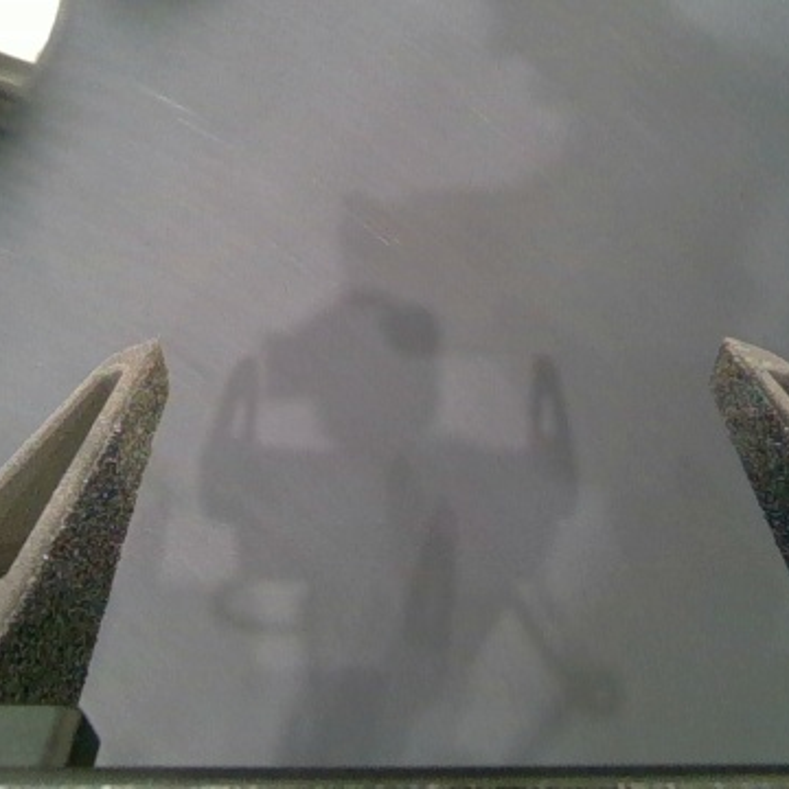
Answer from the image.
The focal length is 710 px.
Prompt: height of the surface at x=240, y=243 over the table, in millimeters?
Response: 0 mm

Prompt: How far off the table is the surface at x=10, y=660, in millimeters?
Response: 177 mm

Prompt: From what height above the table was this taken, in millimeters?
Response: 245 mm

